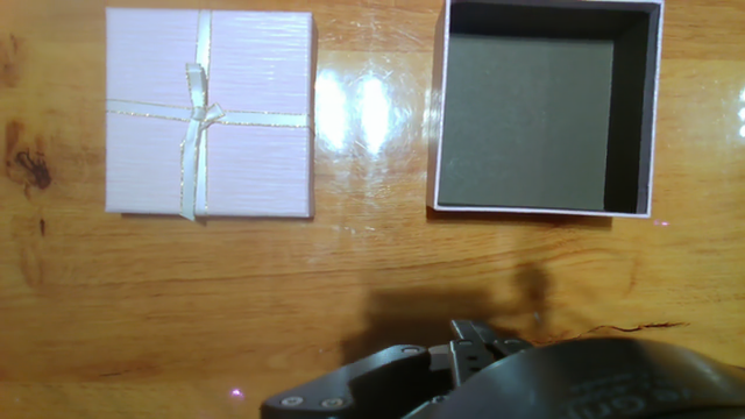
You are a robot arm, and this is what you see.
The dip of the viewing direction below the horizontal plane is 88 deg.
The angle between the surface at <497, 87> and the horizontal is 1 deg.
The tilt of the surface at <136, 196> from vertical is 89 deg.
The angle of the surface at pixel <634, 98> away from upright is 1 deg.
